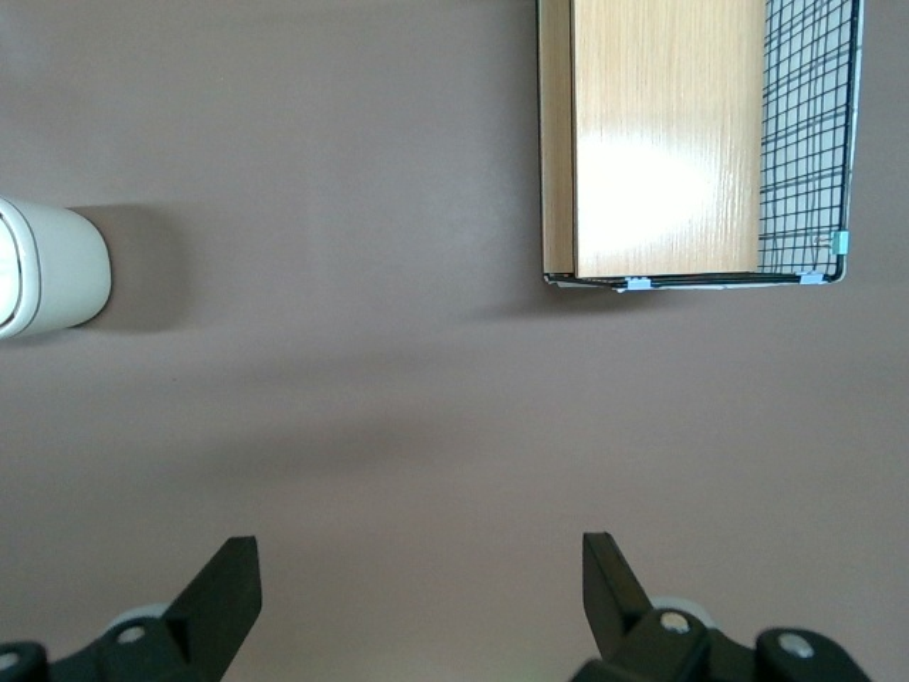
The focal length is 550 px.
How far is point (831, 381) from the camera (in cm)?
64.1
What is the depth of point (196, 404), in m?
0.617
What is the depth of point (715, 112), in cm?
44.3
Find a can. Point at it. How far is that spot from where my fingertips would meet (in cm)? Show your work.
Where the fingertips would meet: pixel (426, 530), depth ≈ 15.5 cm
Can: pixel (50, 267), depth ≈ 48.8 cm
Forward = object depth - fingertip depth = 48.8 - 15.5 = 33.3 cm
Right of the fingertips ≈ -36.0 cm
Down from the fingertips ≈ -12.0 cm
Distance = √(forward² + right² + down²) = √(33.3² + (-36.0)² + (-12.0)²) = 50.5 cm
